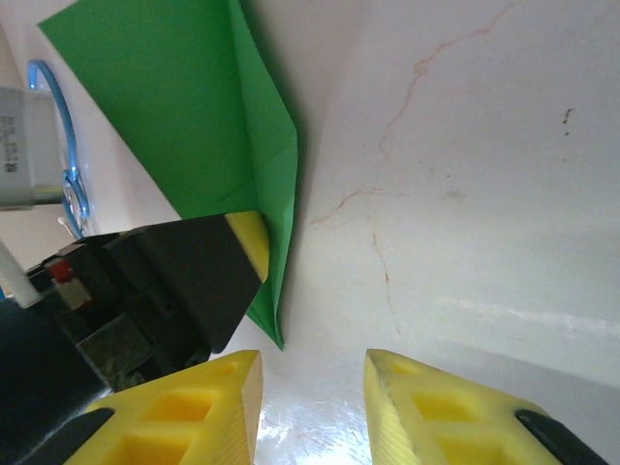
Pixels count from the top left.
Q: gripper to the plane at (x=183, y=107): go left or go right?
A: left
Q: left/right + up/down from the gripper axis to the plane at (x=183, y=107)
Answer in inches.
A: left by 2 / up by 2
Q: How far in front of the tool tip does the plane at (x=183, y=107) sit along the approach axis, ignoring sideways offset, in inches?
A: 4
